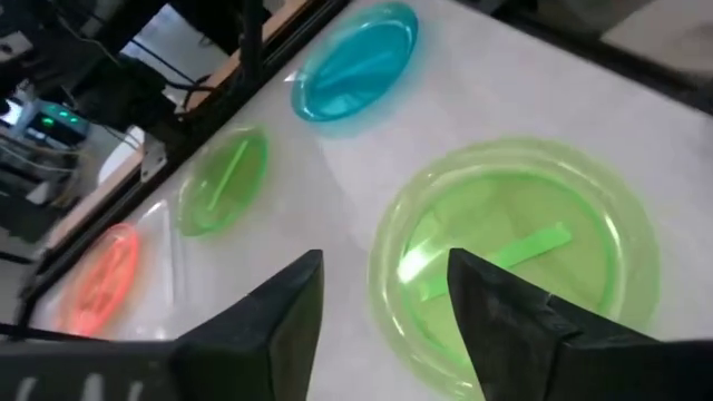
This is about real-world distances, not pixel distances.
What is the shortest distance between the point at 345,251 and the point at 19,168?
163.40 inches

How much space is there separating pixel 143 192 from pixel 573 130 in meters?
0.540

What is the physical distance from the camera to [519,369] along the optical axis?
71 millimetres

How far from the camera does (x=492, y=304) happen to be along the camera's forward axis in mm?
81

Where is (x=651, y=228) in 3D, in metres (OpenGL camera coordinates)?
(0.150, -0.013, -0.183)

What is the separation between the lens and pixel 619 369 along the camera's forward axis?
0.047m

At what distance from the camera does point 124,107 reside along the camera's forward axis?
0.446 metres

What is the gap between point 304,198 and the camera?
33.7 centimetres

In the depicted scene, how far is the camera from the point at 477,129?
0.268 m

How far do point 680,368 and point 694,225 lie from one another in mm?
186

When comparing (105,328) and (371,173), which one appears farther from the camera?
(105,328)

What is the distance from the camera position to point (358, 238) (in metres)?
0.283

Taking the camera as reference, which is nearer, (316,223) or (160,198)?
(316,223)

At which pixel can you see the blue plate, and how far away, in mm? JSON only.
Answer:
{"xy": [357, 60], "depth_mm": 381}

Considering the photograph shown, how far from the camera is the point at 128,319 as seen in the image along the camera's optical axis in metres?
0.413

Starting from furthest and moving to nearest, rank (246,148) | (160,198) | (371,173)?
1. (160,198)
2. (246,148)
3. (371,173)

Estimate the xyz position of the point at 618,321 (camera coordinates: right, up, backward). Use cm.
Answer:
(12.6, -5.7, -17.3)

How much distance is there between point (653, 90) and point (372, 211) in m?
0.195
